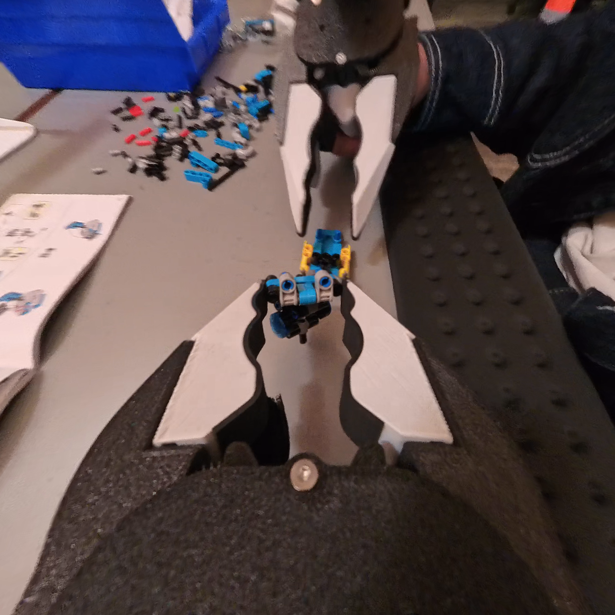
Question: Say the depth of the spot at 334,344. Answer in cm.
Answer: It's roughly 19.0 cm from the lens.

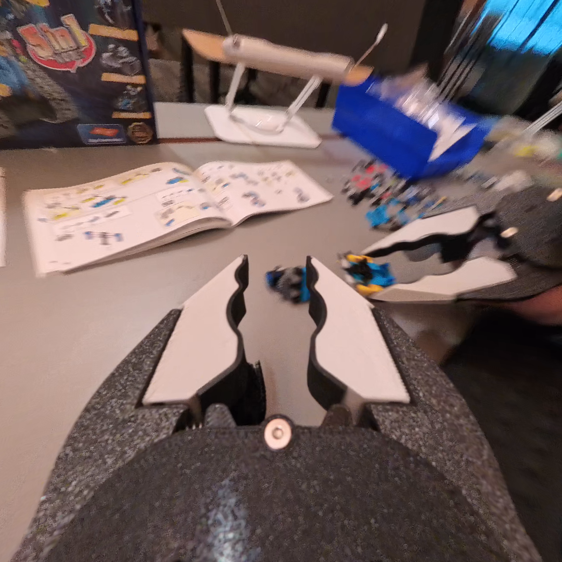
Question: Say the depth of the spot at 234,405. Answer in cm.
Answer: It's roughly 17.4 cm from the lens.

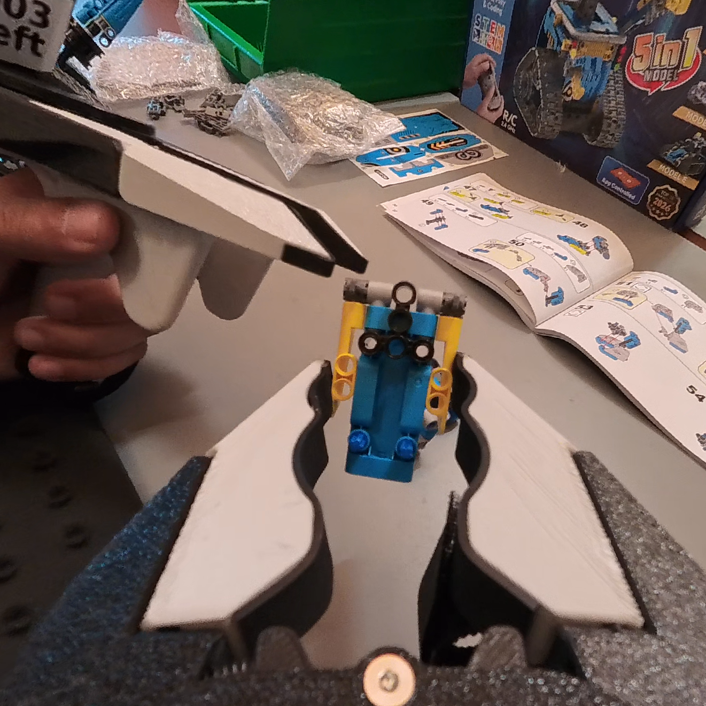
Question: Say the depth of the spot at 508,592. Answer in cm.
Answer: It's roughly 5.9 cm from the lens.

